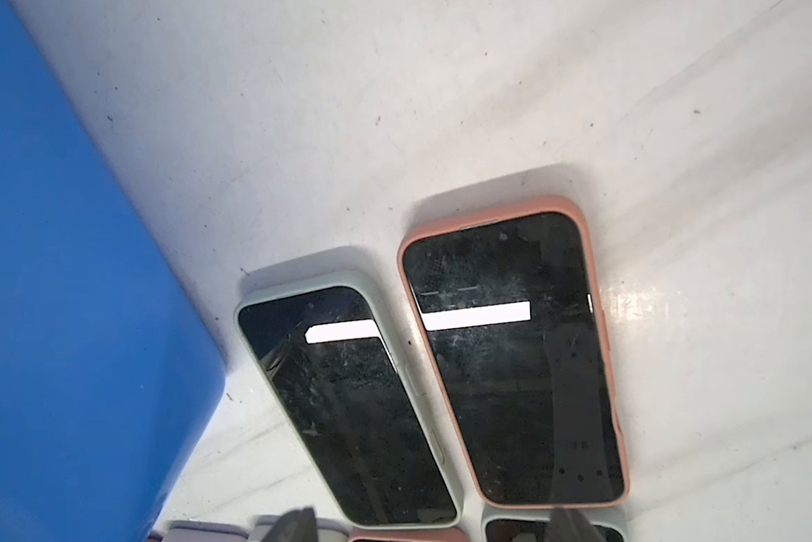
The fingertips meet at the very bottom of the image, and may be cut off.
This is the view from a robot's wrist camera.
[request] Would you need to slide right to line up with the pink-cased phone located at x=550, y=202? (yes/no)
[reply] Yes.
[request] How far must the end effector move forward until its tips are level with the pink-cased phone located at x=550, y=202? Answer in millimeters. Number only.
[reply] 98
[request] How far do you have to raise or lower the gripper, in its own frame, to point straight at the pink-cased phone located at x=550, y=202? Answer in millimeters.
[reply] 31 up
